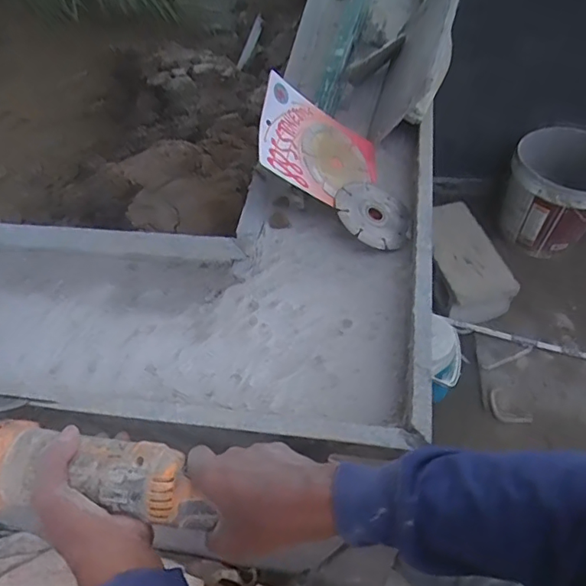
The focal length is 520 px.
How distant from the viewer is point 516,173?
1.542 metres

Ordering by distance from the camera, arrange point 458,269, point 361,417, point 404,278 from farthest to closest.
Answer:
point 458,269 → point 404,278 → point 361,417

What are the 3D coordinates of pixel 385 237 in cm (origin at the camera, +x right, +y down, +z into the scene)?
(10.6, -6.4, 59.8)

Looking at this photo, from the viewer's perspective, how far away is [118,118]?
867 mm

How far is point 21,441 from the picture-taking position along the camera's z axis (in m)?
0.443

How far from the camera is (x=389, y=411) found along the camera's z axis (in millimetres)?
495

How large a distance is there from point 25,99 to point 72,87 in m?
0.074

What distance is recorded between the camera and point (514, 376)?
4.666 ft

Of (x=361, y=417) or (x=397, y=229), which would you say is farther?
(x=397, y=229)

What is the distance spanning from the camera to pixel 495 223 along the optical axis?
162.1 cm

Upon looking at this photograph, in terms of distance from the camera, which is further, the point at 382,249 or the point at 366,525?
the point at 382,249

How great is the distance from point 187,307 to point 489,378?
110.3cm

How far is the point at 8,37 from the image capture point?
2.576 ft

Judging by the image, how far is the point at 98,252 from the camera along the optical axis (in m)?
0.621

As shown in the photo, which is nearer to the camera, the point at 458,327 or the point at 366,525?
the point at 366,525

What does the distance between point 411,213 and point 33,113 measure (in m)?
0.622

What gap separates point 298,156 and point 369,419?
29.7cm

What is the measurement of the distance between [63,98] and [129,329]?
1.599ft

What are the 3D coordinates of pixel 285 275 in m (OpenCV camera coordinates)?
(-0.008, -0.021, 0.596)

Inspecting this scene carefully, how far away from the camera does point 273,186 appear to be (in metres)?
0.665

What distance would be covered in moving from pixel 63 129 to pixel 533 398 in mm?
1262

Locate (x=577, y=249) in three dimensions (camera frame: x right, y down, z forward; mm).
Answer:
(882, -134, 1617)

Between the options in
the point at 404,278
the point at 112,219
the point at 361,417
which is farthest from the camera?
the point at 112,219
